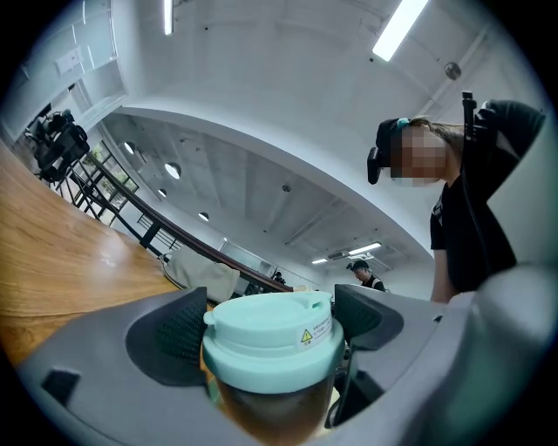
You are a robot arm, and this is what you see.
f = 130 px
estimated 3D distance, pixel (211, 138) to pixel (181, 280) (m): 4.1
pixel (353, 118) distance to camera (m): 1.7
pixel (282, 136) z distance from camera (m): 1.4
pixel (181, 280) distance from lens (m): 0.5
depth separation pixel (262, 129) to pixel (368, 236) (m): 2.2
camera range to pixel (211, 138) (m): 3.2
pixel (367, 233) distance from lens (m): 3.5
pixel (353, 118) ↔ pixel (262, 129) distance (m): 1.6
